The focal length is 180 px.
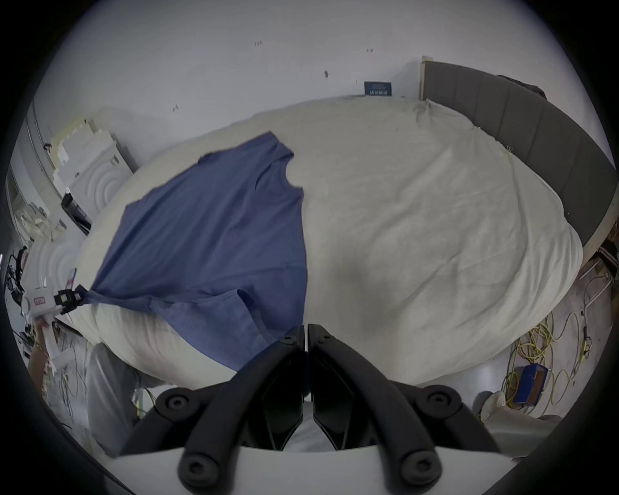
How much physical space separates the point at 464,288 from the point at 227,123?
133.8 cm

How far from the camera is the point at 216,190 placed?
14.26 inches

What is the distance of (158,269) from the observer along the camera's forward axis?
263mm

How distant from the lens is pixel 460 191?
273 millimetres

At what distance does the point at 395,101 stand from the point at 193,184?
3.193ft

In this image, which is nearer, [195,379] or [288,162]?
[195,379]

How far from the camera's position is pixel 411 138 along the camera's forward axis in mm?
402

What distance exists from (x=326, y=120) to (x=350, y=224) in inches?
19.66

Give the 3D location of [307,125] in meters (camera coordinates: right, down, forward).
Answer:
(-0.009, -0.417, 0.537)

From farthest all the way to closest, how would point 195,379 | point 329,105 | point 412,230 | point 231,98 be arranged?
1. point 231,98
2. point 329,105
3. point 412,230
4. point 195,379

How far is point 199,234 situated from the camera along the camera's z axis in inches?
11.53

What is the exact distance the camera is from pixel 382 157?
0.361 m

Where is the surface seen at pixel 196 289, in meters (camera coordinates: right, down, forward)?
(-0.164, 0.061, 0.230)

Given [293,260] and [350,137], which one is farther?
[350,137]

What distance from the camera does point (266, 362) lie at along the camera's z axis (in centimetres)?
6.6

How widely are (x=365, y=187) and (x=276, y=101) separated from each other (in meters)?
0.972

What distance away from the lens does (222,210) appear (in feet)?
1.045

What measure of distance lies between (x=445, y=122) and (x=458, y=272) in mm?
665

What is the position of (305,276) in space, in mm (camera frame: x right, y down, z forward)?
(-5, 35, 225)

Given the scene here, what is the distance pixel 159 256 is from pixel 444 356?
18.88 inches

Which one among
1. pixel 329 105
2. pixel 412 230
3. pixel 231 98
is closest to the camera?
pixel 412 230

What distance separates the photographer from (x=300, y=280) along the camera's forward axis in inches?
8.71

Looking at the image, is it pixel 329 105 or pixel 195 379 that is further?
pixel 329 105
